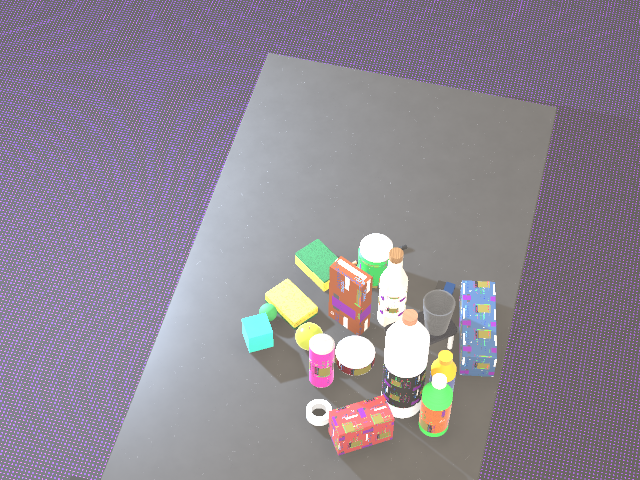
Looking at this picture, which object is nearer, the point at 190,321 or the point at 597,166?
the point at 190,321

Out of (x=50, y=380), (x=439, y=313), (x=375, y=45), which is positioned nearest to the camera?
(x=439, y=313)

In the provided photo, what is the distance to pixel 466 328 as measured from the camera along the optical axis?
3.087 meters

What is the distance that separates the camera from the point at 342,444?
2946mm

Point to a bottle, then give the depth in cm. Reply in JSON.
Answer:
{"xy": [435, 406], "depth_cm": 291.3}

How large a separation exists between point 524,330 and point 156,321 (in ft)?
3.270

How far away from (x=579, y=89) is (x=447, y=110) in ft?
3.438

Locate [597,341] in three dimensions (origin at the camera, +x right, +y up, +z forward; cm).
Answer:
(74.7, -27.3, 391.2)

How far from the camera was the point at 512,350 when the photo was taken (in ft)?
12.767

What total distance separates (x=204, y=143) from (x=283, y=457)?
5.165 ft

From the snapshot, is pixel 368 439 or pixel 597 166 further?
pixel 597 166

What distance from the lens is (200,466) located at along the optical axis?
2.958 meters

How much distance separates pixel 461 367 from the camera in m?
3.076

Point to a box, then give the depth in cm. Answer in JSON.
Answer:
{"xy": [361, 425], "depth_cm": 292.6}

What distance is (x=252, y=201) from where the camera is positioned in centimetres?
339.2

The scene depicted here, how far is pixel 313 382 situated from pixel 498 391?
892 mm

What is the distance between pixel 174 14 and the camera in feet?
15.363

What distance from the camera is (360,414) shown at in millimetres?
2942

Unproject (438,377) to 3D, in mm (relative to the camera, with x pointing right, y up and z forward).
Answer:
(236, -274, 2893)
